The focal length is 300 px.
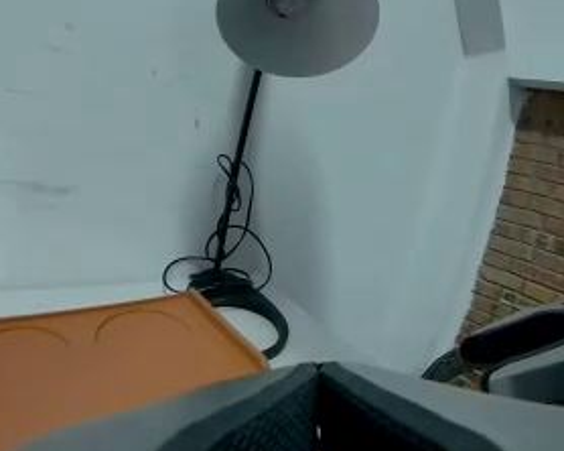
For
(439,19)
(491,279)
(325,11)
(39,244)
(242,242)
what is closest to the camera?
(325,11)

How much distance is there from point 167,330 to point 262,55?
0.285 metres

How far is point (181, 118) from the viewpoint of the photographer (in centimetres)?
43.6

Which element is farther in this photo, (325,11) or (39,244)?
(39,244)

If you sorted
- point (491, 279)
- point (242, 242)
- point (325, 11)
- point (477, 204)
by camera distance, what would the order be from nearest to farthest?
point (325, 11), point (242, 242), point (477, 204), point (491, 279)

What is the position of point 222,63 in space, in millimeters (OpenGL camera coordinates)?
(-96, 251, -443)

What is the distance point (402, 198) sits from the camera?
2.851 ft

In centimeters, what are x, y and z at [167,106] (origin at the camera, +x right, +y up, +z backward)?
(-16.8, 17.1, -41.8)

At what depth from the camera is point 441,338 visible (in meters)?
1.053

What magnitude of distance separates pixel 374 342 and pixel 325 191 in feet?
2.199

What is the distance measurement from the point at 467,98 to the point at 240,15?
0.933 meters

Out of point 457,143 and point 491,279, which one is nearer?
point 457,143

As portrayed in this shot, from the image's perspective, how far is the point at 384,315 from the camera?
1030 millimetres

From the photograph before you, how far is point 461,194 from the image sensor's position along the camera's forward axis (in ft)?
2.952

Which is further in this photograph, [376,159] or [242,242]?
[376,159]

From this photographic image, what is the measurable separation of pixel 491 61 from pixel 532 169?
0.405 meters

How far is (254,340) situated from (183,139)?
0.308 m

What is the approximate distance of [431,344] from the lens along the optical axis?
104.0cm

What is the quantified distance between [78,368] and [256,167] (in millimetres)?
417

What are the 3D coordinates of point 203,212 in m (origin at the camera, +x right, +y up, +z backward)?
(-0.130, 0.022, -0.506)

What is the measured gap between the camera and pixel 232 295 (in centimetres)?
46.3

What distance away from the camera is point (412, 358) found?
1.082m

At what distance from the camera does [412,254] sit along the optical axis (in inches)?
40.00
